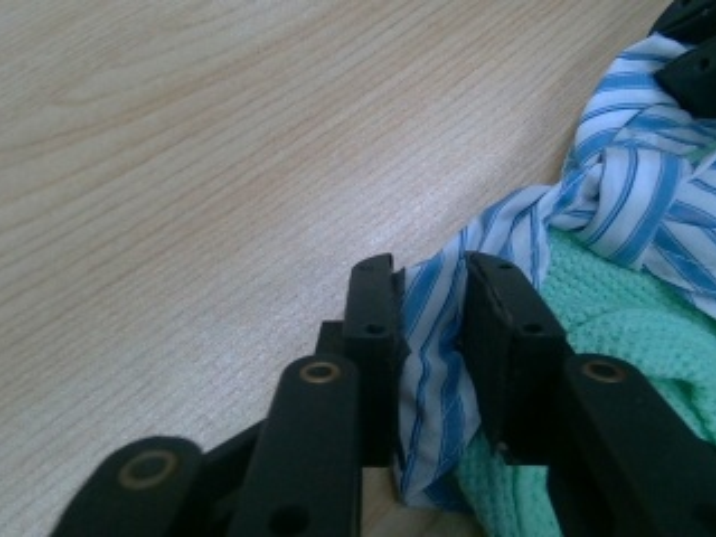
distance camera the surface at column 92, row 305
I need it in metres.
0.107m, roughly.
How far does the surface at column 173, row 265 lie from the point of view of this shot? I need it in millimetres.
Looks like 111mm.
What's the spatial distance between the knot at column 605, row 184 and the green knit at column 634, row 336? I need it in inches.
I get 1.1in.
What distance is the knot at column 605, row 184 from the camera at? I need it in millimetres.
Around 89mm.
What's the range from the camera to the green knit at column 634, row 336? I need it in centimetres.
About 8.7cm from the camera.
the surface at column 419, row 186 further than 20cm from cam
no
